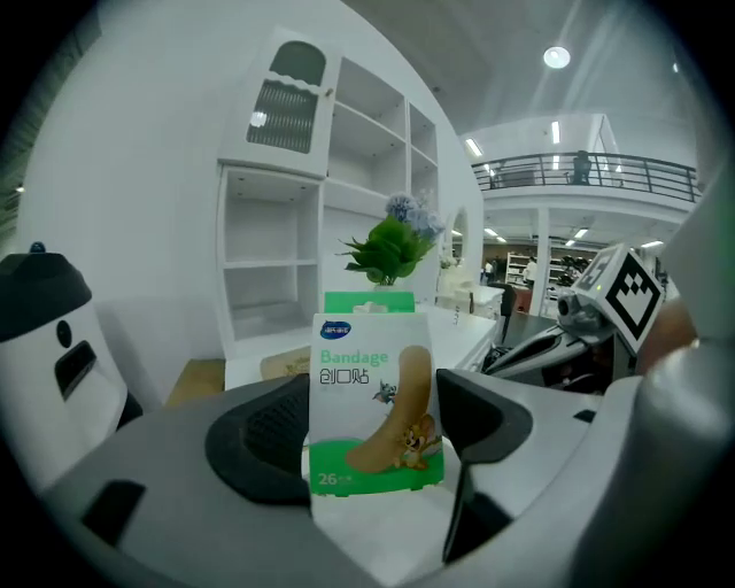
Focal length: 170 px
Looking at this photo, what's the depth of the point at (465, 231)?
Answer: I'd say 181.8 cm.
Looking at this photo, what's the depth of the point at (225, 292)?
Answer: I'd say 36.5 cm.
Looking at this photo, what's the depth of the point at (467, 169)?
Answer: I'd say 176.5 cm.
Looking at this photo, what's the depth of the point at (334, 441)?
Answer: I'd say 6.7 cm.
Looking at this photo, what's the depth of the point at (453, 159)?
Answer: I'd say 145.1 cm.
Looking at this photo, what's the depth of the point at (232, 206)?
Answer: I'd say 48.3 cm.
